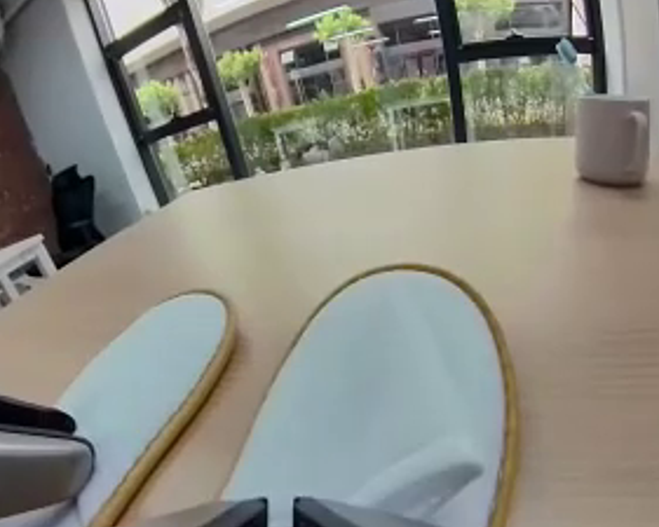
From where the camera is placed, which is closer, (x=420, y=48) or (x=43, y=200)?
(x=420, y=48)

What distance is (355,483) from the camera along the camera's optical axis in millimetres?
107

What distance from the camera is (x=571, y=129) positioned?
2.063 m

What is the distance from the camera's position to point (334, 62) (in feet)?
7.550

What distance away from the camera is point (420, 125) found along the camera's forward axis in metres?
2.353

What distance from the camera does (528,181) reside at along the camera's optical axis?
15.07 inches

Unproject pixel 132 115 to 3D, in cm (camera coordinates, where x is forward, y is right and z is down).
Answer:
(267.0, -161.0, -130.3)

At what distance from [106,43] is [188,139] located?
1100 millimetres

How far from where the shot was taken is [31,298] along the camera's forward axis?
40.6 centimetres

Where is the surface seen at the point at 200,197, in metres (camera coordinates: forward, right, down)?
(0.738, -0.275, -0.148)

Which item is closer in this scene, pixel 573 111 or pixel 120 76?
pixel 573 111

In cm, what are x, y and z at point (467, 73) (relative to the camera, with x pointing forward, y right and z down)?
(208.7, 86.3, -119.1)

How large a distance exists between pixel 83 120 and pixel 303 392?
3.379 meters

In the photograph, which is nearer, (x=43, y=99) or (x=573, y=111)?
(x=573, y=111)

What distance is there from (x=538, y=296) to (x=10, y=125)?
4043 millimetres

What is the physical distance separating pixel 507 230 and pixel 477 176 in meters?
0.182

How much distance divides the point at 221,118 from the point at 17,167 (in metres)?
2.055

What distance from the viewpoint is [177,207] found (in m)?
0.713

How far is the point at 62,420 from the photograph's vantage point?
0.137 meters

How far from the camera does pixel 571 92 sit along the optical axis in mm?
1963

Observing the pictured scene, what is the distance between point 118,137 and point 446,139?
8.255ft
